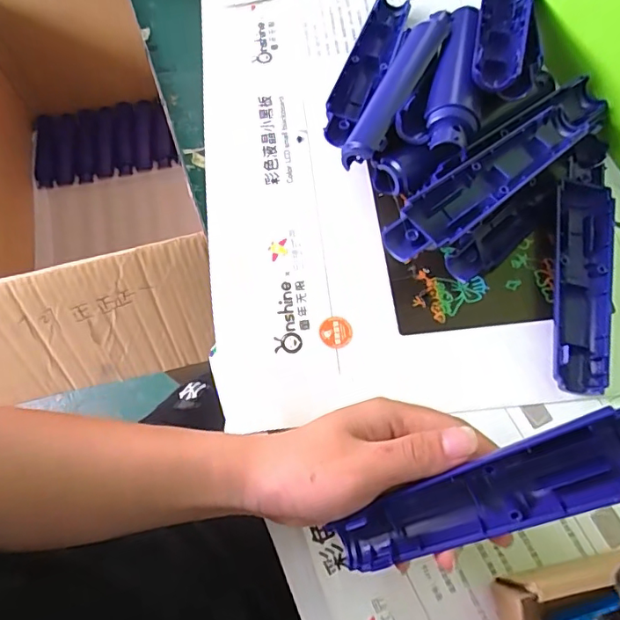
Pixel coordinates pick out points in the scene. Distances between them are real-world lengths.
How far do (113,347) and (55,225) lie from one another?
48.8 cm

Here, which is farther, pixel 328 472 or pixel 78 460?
pixel 78 460

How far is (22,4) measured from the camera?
789 millimetres

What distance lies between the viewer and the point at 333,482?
24.7 centimetres

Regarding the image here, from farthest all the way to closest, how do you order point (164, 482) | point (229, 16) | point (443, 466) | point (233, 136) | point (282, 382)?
point (229, 16)
point (233, 136)
point (282, 382)
point (164, 482)
point (443, 466)

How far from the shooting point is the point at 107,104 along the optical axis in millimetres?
983

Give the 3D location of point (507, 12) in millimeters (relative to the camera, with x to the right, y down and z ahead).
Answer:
(169, -255, 432)

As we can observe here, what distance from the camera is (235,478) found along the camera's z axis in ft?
0.87

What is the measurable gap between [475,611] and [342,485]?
0.394 ft

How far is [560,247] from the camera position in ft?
1.18

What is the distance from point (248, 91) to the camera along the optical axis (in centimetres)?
42.9

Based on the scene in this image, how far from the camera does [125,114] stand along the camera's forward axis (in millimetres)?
940

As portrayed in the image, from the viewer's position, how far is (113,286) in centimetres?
53.9

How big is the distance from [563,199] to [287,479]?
10.99 inches

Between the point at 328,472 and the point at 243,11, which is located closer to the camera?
the point at 328,472

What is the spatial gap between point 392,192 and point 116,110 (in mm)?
787

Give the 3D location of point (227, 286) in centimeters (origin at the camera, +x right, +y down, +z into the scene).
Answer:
(-5.9, -1.7, 36.0)

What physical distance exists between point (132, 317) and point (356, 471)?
40.7cm

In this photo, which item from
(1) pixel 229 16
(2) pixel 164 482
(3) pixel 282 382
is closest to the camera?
(2) pixel 164 482

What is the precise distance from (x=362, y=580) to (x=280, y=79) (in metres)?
0.38

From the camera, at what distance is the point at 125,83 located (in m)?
0.95

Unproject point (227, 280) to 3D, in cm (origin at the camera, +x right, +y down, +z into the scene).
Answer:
(-5.9, -2.1, 36.2)

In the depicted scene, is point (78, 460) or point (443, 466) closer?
point (443, 466)
